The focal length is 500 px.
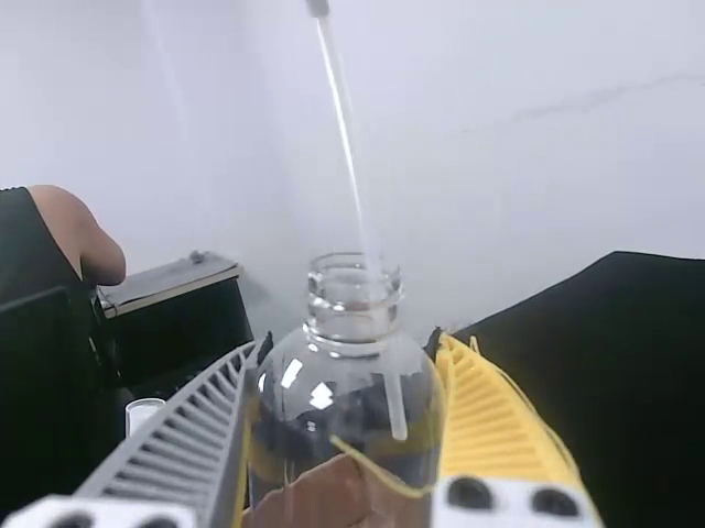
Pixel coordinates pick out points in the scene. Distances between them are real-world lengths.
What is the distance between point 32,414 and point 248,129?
87.7cm

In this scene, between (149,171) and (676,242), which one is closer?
(676,242)

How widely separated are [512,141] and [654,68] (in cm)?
21.8

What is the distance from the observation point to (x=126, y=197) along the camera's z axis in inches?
56.25

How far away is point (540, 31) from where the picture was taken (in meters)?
0.704

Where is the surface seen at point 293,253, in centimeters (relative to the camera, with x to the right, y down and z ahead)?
(-12.8, -1.2, 141.6)

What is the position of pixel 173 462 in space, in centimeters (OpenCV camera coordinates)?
(-2.8, 3.5, 8.6)

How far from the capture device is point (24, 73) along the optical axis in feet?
4.178

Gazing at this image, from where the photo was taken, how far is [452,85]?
2.750ft

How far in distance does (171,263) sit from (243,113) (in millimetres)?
522

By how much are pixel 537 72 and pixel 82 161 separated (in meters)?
1.183

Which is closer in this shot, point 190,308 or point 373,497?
point 373,497

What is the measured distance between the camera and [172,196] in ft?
4.781

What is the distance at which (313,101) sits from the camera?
1124 mm

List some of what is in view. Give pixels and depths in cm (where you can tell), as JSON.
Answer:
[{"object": "thin dip tube", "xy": [340, 121]}, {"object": "bottle", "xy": [343, 386], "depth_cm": 10.8}]

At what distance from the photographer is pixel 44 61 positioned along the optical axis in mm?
1271

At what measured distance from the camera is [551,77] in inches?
28.16

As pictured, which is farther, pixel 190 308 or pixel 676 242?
pixel 190 308
